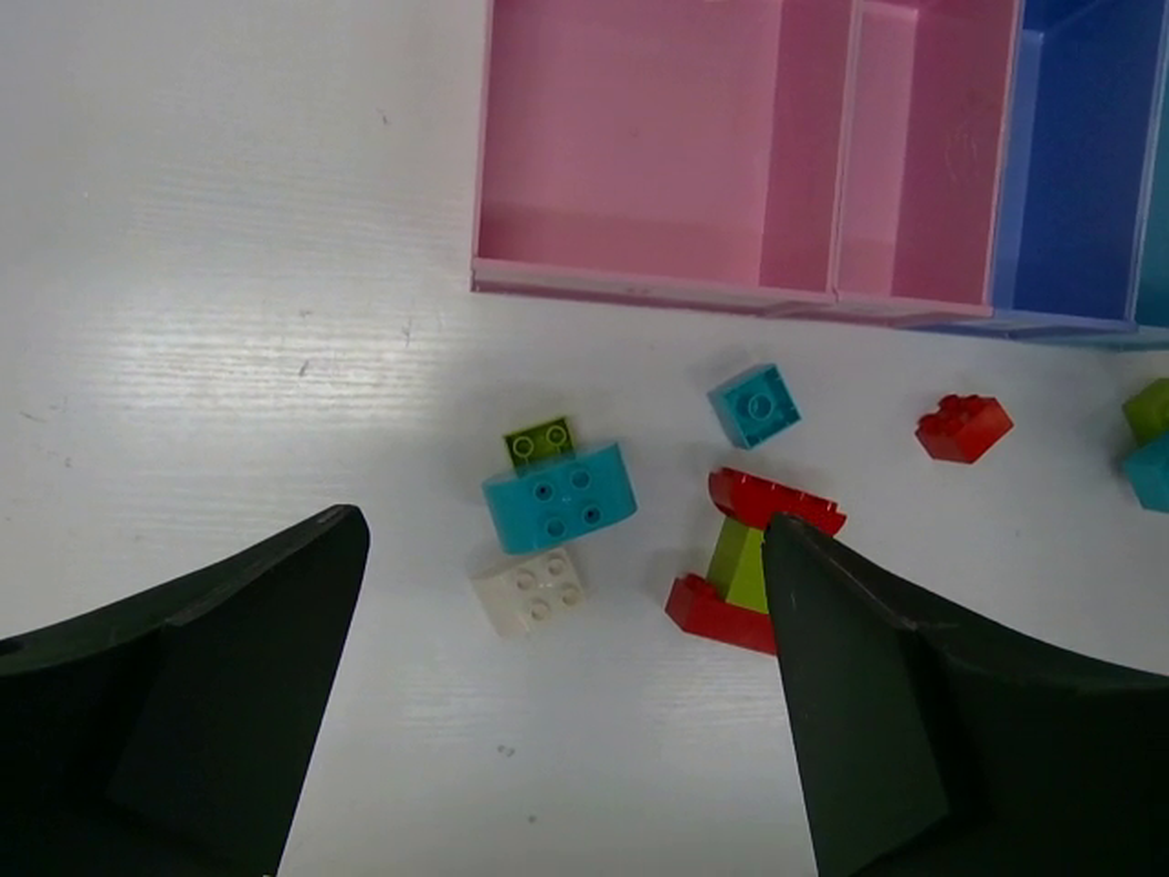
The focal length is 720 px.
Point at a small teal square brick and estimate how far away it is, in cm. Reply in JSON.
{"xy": [757, 406], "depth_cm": 36.1}
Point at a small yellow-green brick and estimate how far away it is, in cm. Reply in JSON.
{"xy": [537, 443], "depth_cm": 33.7}
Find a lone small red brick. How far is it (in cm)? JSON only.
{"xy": [963, 426], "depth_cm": 35.8}
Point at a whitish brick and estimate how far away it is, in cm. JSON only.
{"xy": [530, 592], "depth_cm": 33.7}
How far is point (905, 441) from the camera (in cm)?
38.7
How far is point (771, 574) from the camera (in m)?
0.141
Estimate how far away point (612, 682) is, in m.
0.369
